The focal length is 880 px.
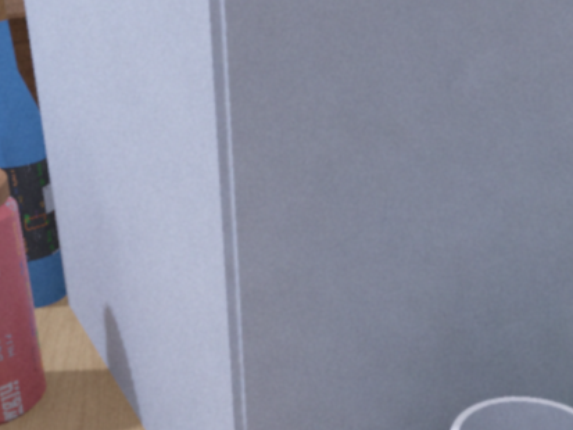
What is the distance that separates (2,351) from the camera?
533 millimetres

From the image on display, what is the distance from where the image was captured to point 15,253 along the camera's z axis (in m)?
0.531

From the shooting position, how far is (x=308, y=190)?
13.87 inches

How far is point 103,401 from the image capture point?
1.881ft

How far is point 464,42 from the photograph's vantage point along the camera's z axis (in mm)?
362

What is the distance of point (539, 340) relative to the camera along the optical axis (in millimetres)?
442

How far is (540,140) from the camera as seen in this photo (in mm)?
398

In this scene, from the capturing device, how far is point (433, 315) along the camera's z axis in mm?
404

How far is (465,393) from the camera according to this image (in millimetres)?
430
